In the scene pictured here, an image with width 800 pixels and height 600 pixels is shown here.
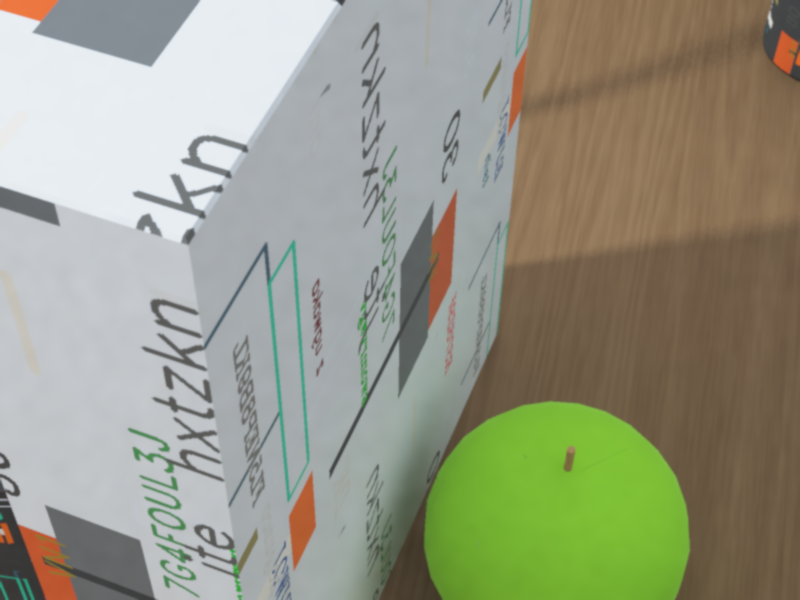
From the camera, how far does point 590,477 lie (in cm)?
43.1

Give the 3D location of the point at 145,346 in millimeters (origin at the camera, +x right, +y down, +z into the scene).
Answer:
(-45, 8, 261)

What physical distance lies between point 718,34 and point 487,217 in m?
0.251

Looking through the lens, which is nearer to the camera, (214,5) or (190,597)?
(214,5)

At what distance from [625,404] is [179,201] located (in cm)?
33.0

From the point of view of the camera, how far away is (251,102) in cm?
25.2

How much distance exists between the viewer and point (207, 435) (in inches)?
10.89

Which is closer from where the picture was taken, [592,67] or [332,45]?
[332,45]

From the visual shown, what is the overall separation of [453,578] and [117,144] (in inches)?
9.13

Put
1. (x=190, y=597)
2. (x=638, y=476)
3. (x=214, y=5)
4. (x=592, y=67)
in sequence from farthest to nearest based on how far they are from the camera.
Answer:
(x=592, y=67) → (x=638, y=476) → (x=190, y=597) → (x=214, y=5)

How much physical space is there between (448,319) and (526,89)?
0.215 metres

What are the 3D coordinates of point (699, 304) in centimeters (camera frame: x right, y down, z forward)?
(11.7, 0.2, 57.0)

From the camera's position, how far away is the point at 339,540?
1.324 feet

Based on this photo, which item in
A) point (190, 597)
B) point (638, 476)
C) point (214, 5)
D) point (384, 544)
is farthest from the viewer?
point (384, 544)

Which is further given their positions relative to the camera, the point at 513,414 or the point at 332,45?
the point at 513,414

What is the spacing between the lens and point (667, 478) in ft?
1.464

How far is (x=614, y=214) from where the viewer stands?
59.9cm

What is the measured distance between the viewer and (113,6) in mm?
267

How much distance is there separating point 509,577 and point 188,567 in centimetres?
13.0

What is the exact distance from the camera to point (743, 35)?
26.35 inches

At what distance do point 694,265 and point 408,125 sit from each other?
0.884 ft

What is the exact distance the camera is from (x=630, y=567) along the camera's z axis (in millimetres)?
426

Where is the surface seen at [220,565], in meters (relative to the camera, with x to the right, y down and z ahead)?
(-0.039, 0.058, 0.318)
